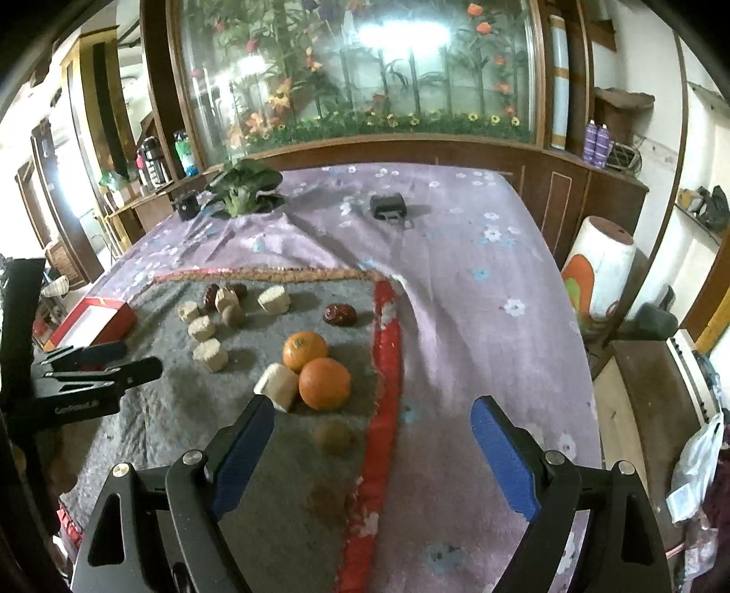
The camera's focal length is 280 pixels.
Q: distance from camera to the white stool at x=598, y=269?
A) 227 mm
B) 348 mm
C) 533 mm
D) 816 mm
A: D
Q: I need the actual distance from the spot at x=232, y=309 to the leafy green plant at x=244, y=185, not the on-screen one.
A) 464 mm
B) 187 mm
C) 294 mm
A: C
Q: How far are the small black box at x=186, y=205 and the pale cut chunk at x=277, y=386 from each other?
A) 609 mm
B) 310 mm
C) 158 mm
A: A
